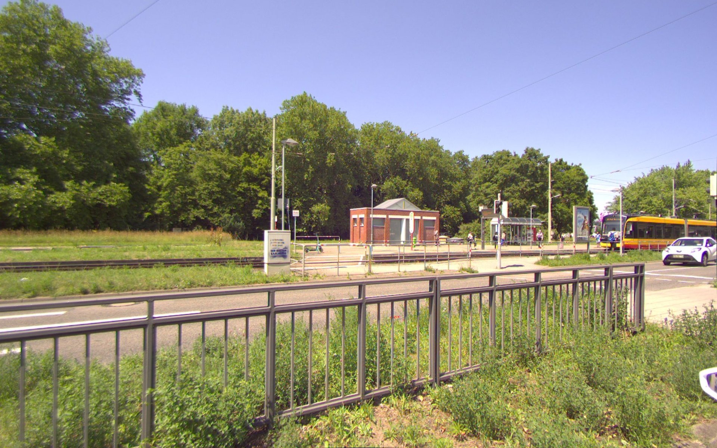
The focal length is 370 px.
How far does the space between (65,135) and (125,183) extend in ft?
24.0

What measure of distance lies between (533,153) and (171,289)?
63.0 meters

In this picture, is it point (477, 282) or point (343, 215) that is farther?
point (343, 215)

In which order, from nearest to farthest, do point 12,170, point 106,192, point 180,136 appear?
point 12,170, point 106,192, point 180,136

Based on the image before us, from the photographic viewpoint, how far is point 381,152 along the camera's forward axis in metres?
67.0

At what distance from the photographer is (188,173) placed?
4764 cm

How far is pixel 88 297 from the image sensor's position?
850cm

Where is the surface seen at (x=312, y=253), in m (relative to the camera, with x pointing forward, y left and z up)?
(21.21, 2.85, -1.50)

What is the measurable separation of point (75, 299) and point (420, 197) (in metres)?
71.8

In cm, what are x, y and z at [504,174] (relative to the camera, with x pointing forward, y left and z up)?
(5988, -2331, 817)

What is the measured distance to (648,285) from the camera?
10.7 meters

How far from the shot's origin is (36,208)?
3134 cm

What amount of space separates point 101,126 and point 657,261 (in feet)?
166

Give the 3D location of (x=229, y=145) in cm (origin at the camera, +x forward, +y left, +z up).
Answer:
(5832, 2096, 1246)

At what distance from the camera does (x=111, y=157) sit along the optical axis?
132 ft

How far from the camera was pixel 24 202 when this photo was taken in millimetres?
30064

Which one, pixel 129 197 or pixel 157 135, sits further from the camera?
pixel 157 135

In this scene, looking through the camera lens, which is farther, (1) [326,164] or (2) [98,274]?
(1) [326,164]

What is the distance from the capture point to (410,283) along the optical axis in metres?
11.2

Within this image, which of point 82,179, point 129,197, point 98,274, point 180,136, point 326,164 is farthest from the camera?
point 180,136

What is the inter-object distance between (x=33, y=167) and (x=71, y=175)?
6.95 m

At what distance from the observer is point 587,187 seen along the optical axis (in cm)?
7352

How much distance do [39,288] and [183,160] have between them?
180 feet
